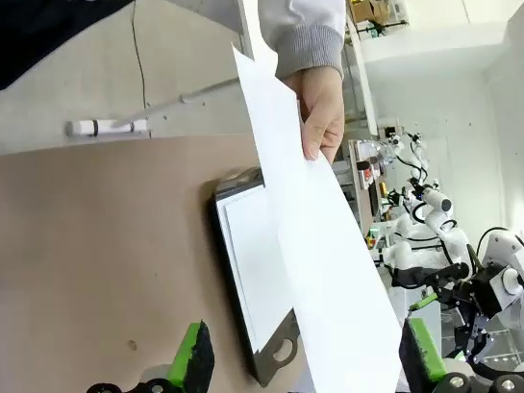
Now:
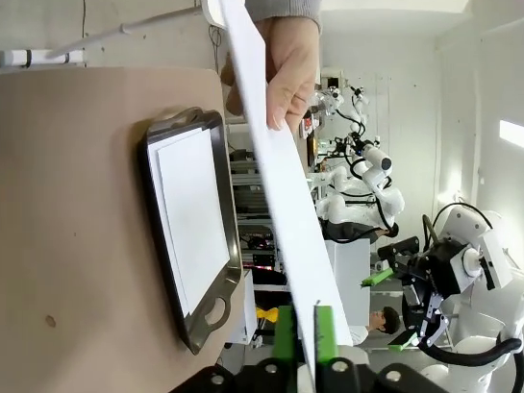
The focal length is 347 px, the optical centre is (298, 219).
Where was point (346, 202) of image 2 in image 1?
[413, 248]
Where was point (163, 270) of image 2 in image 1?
[234, 310]
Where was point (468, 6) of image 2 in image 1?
[506, 35]
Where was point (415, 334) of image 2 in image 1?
[462, 353]
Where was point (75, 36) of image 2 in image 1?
[137, 106]
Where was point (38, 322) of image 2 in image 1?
[123, 345]
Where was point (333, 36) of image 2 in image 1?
[384, 86]
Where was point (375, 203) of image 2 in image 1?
[441, 246]
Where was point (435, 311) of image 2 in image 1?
[480, 331]
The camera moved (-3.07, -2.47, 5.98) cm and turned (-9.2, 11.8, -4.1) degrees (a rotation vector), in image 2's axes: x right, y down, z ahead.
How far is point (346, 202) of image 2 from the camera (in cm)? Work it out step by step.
In image 1: (413, 248)
Lens distortion: small
With the camera's turn undone = (413, 248) rotated by (9.2, -11.8, 4.1) degrees = (337, 197)
Shift in x = 337 - 346 = -9 px, too small to triangulate
Depth ≈ 237.7 cm
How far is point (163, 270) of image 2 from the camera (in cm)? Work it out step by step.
In image 1: (234, 310)
Lens distortion: too large to triangulate
Depth ≈ 48.8 cm
